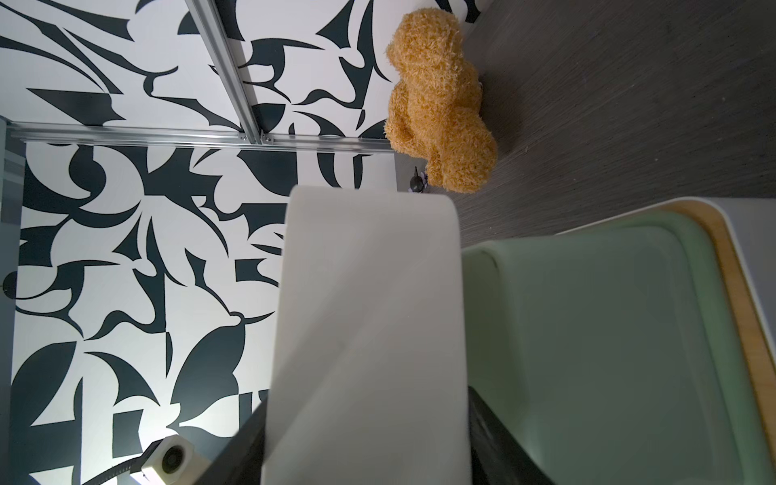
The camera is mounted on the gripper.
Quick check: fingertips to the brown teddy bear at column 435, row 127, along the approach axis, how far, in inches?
14.7 in.
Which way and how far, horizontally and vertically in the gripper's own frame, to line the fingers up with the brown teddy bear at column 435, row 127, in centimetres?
8.7 cm right and 5.4 cm up.
